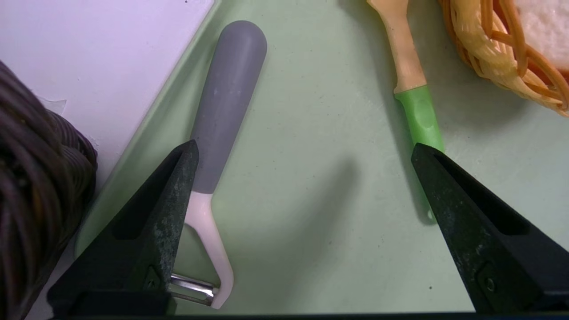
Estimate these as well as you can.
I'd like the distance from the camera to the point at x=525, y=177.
I'd estimate 16.6 cm.
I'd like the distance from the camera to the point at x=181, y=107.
I'd estimate 15.2 cm.
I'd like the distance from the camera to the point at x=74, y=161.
I'd estimate 11.1 cm.
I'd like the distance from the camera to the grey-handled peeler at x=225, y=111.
I'd estimate 13.7 cm.
